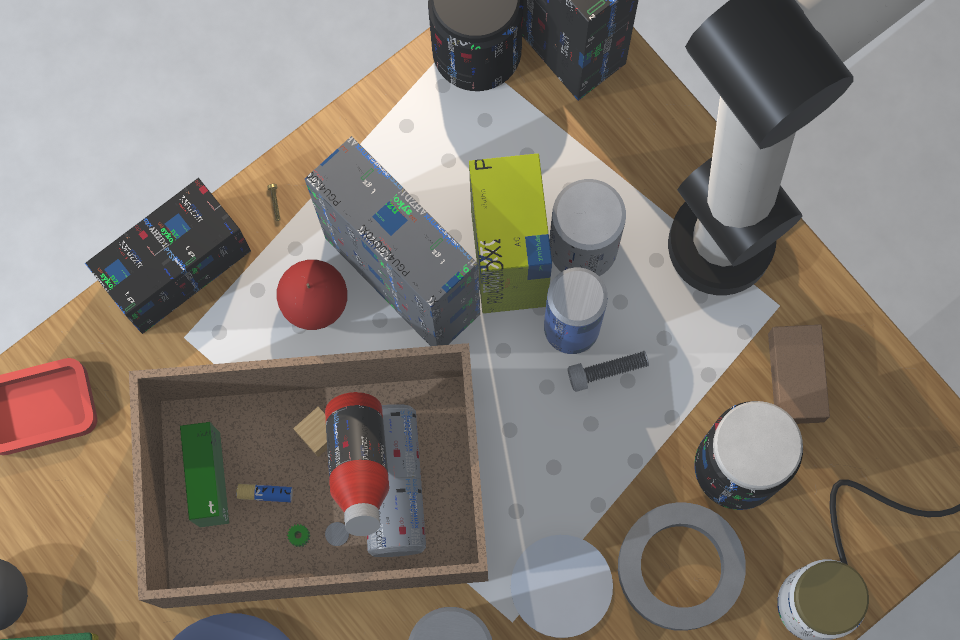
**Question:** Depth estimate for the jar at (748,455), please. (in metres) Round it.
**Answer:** 1.6 meters

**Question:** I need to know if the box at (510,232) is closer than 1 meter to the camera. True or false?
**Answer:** false

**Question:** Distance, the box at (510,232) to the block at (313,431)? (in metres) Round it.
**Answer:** 0.3 meters

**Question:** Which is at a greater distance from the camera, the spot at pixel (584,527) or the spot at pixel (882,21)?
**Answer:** the spot at pixel (584,527)

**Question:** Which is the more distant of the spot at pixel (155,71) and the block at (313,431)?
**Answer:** the spot at pixel (155,71)

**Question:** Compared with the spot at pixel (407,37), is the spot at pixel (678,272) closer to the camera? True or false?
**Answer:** true

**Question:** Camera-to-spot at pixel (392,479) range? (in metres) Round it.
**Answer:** 1.7 meters

